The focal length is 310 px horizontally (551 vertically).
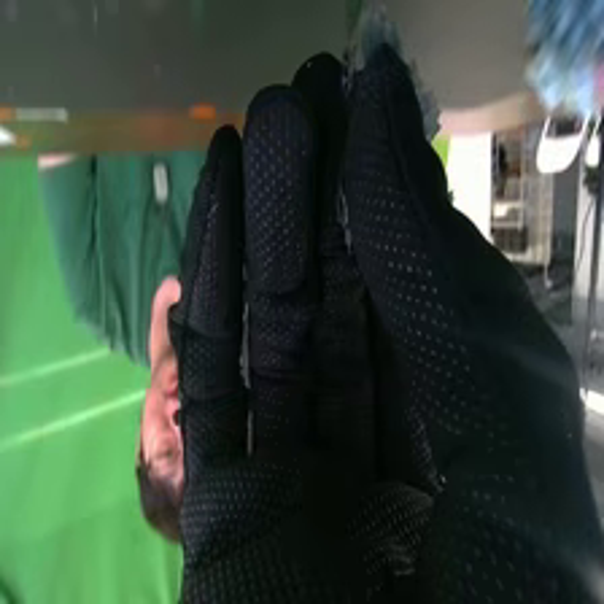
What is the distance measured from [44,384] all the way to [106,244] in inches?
24.59

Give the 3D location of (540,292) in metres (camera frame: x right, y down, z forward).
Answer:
(2.864, -0.052, 3.667)

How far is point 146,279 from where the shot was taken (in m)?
0.694

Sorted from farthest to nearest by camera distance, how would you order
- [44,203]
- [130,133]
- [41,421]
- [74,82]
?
[41,421], [44,203], [130,133], [74,82]

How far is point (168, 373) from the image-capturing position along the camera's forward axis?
63.4 centimetres

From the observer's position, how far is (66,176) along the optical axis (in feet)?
1.940

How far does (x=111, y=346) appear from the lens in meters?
0.688

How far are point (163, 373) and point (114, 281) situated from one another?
0.161m

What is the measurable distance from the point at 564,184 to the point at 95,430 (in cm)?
451.0

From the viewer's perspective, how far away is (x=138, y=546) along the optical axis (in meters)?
1.189

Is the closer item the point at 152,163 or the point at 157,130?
the point at 157,130

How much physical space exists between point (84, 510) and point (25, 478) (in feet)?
0.609

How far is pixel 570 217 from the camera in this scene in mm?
3376

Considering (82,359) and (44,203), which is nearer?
(44,203)

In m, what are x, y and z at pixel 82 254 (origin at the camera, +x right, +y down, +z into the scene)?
(-0.460, -0.053, 0.624)

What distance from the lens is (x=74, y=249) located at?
61.6cm

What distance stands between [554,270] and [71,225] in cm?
454.3

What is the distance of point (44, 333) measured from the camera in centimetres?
99.9

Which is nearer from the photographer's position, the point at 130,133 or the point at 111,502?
the point at 130,133

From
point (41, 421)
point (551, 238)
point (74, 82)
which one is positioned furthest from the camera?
point (551, 238)

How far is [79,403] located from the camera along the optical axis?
1060 millimetres

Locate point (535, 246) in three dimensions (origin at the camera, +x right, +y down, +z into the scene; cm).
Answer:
(286.5, -37.4, 375.4)

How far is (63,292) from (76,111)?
1.058 meters
